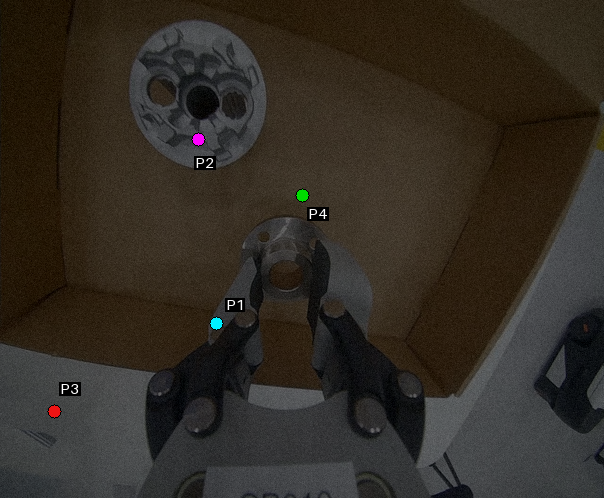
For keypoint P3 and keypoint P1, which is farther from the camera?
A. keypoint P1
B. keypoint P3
B
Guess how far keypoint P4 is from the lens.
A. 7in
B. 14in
A
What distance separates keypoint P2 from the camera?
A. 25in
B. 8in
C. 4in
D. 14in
C
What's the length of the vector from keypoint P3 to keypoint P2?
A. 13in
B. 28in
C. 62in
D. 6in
A
